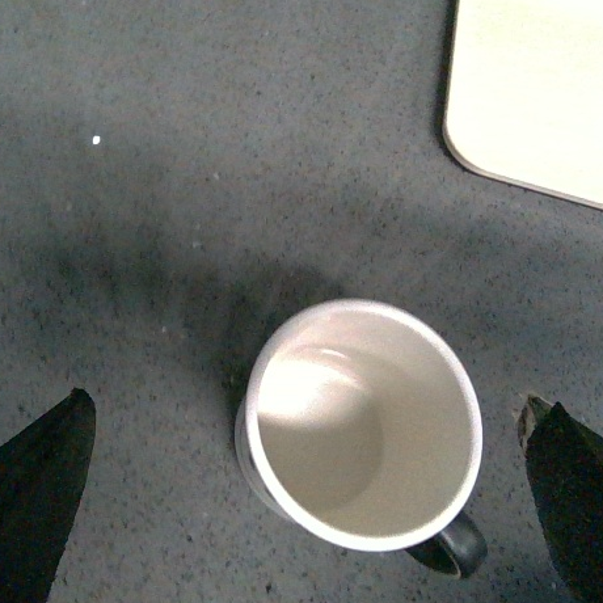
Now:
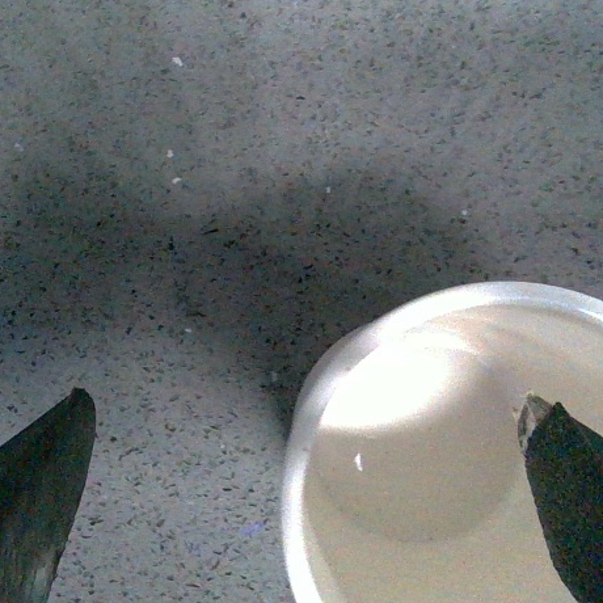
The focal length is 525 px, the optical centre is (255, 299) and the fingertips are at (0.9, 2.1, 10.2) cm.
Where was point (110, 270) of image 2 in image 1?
[141, 286]
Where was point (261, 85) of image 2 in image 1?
[264, 203]
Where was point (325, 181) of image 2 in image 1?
[290, 267]
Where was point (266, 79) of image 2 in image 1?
[268, 201]
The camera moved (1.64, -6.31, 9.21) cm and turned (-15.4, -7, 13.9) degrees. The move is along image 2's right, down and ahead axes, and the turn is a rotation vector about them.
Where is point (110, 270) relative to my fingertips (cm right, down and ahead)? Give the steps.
Same point in image 1: (141, 286)
Lens distortion: small
With the camera's turn undone = (141, 286) rotated by (15.4, 7, -13.9) degrees = (186, 164)
Shift in y = 164 - 270 = -106 px
Pixels from centre = 164 - 299 = -135 px
Depth = (focal length × move down - pixels from centre × move ahead) / shift = (525 × (-6.31) - (-135) × 9.21) / (-106) = (-3312.75 - (-1243.35)) / (-106) = -2069.4 / (-106) = 19.5 cm
Right of the camera = (x - centre x) × depth / focal length = (110 - 255) × 19.5 / 525 = -5.4 cm
Down from the camera = (y - centre y) × depth / focal length = (270 - 299) × 19.5 / 525 = -1.1 cm
Offset = (right, down, depth) - fingertips = (-5.4, -1.1, 19.5) - (0.9, 2.1, 10.2) = (-6.3, -3.2, 9.3) cm
Between the fingers? no
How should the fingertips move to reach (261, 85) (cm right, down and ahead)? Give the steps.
Same point in image 1: (264, 203)
Lens distortion: small
With the camera's turn undone = (264, 203) rotated by (15.4, 7, -13.9) degrees = (288, 38)
Shift in y = 38 - 85 = -47 px
Pixels from centre = 38 - 299 = -261 px
Depth = (focal length × move down - pixels from centre × move ahead) / shift = (525 × (-6.31) - (-261) × 9.21) / (-47) = (-3312.75 - (-2403.81)) / (-47) = -908.94 / (-47) = 19.3 cm
Right of the camera = (x - centre x) × depth / focal length = (261 - 255) × 19.3 / 525 = 0.2 cm
Down from the camera = (y - centre y) × depth / focal length = (85 - 299) × 19.3 / 525 = -7.9 cm
Offset = (right, down, depth) - fingertips = (0.2, -7.9, 19.3) - (0.9, 2.1, 10.2) = (-0.7, -10.0, 9.1) cm
Between the fingers? no
